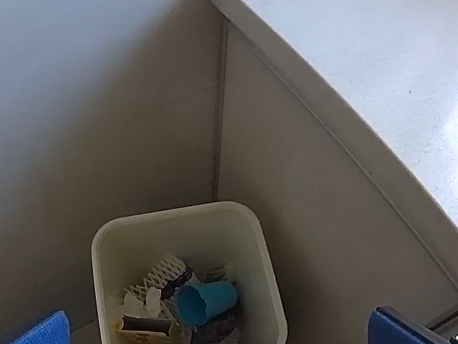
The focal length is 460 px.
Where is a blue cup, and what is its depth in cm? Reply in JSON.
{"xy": [206, 303], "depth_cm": 58.4}
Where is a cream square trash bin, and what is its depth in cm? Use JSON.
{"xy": [267, 278], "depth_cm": 51.9}
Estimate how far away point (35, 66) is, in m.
0.37
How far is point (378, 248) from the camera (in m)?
0.39
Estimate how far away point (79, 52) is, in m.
0.39
